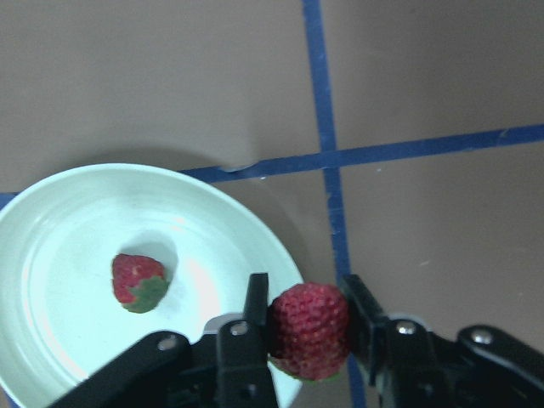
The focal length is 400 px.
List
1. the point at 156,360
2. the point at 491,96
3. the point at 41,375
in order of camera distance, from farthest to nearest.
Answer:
the point at 41,375 > the point at 491,96 > the point at 156,360

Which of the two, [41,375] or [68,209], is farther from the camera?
[41,375]

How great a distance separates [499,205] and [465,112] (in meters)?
0.061

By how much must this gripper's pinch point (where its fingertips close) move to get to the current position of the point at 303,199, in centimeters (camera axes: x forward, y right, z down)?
(7.7, 0.3, -4.1)

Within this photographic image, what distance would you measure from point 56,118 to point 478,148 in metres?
0.240

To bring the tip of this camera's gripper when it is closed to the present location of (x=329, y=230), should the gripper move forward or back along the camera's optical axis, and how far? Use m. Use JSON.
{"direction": "forward", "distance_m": 0.082}

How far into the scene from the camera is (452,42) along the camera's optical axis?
21.3cm

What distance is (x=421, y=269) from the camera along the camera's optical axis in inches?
9.81

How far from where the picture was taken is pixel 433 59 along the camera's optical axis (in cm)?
21.5

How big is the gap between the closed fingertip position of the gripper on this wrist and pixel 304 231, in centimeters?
8.5

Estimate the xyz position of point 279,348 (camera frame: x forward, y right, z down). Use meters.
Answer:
(0.134, 0.000, 0.049)

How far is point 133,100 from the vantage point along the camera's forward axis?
22.0 centimetres

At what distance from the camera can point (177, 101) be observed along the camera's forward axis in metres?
0.220

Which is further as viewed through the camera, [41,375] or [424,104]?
[41,375]

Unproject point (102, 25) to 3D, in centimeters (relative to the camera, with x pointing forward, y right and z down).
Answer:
(21.0, -9.3, -9.4)

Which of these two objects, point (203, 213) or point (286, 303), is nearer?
point (286, 303)

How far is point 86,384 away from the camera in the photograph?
91 millimetres

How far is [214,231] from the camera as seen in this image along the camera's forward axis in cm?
23.1

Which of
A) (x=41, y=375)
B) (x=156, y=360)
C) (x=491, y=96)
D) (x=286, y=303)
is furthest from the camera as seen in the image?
(x=41, y=375)

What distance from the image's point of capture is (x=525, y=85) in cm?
21.9

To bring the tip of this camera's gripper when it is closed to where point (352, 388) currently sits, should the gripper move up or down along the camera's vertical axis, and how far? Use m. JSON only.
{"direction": "down", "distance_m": 0.089}

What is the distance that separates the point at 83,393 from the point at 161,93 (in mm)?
168

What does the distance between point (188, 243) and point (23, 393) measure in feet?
0.468

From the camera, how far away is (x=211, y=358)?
4.12 inches

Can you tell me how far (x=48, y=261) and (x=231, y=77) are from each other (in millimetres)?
154

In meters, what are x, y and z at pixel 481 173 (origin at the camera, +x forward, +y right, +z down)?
(0.233, 0.119, -0.017)

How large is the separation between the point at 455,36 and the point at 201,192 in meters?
0.159
